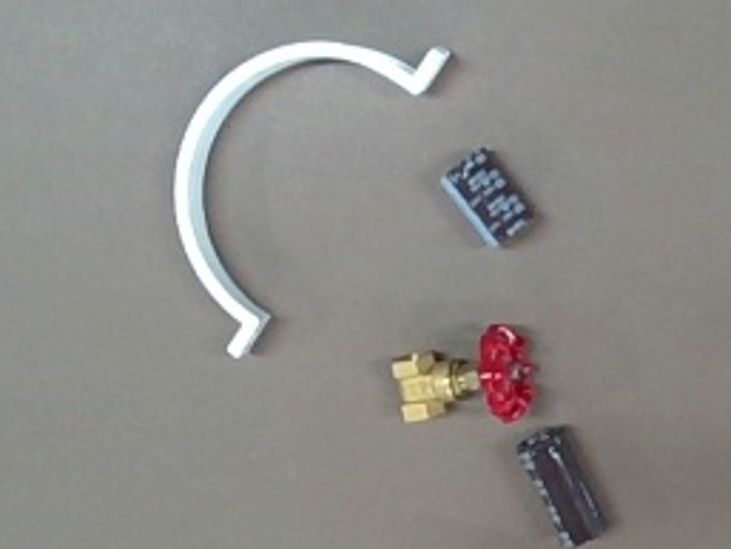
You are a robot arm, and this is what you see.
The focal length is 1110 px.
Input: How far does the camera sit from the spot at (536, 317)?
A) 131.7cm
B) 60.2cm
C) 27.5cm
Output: B)
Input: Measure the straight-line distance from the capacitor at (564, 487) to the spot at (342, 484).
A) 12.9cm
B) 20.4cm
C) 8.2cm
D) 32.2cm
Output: A)
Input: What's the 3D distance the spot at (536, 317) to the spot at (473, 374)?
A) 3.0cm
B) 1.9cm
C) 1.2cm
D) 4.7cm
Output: D)
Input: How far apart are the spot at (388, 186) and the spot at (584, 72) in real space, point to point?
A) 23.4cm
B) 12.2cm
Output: B)
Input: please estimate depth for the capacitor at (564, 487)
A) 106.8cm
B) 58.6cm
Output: B)
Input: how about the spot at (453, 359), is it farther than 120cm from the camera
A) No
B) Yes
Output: A)
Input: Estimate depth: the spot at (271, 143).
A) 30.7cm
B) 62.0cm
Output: B)
